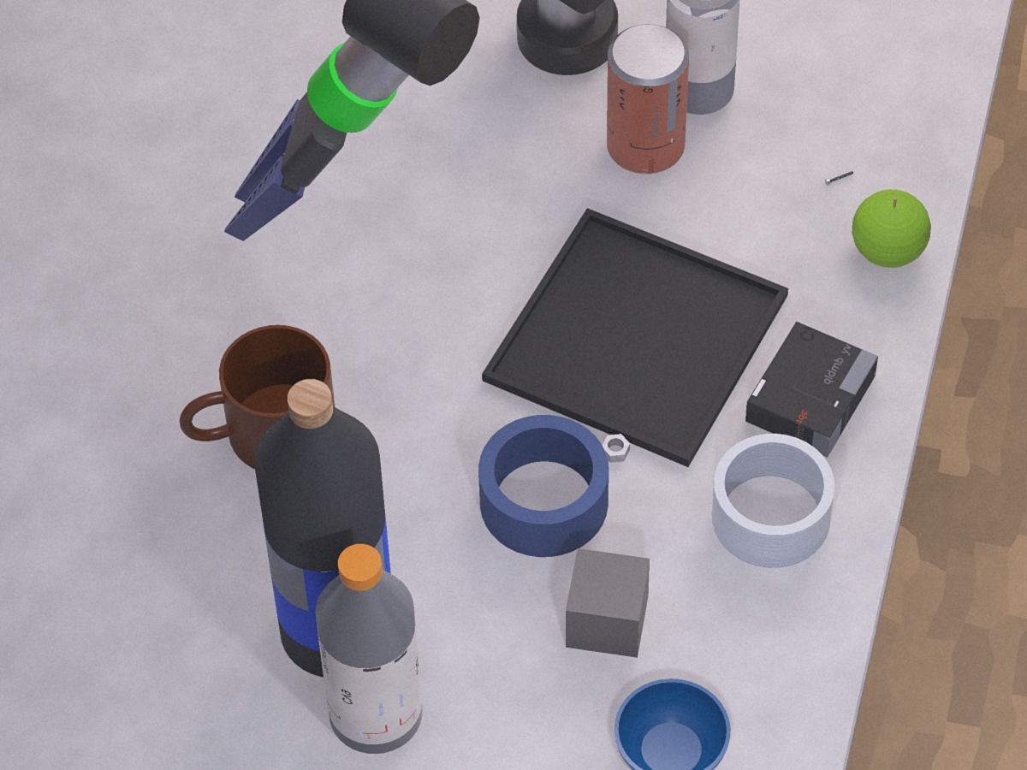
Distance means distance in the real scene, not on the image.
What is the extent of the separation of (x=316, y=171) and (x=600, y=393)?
330 mm

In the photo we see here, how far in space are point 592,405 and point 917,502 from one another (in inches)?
30.24

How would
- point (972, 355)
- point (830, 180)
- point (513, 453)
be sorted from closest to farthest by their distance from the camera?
point (513, 453) < point (830, 180) < point (972, 355)

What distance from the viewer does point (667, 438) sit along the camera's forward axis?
2501mm

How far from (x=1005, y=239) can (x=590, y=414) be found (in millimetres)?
1010

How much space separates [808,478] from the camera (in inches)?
96.87

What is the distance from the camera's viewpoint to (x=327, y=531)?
2216 millimetres

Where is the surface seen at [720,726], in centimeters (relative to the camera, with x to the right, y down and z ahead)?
(15.2, 25.1, 233.4)

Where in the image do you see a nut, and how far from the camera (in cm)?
(616,441), 249.7 cm

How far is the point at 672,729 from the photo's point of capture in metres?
2.35

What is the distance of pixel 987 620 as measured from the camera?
312.0 cm

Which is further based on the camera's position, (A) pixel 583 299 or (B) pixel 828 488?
(A) pixel 583 299

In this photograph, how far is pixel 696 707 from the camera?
2.35 metres

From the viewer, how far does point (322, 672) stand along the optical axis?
93.77 inches

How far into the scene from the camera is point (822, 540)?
8.001ft

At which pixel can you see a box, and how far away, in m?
(811, 387), 2.494 m

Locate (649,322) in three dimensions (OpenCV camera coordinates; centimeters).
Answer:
(11.0, -5.0, 256.5)

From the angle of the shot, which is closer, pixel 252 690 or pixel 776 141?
pixel 252 690

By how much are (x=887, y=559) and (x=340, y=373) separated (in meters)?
0.46
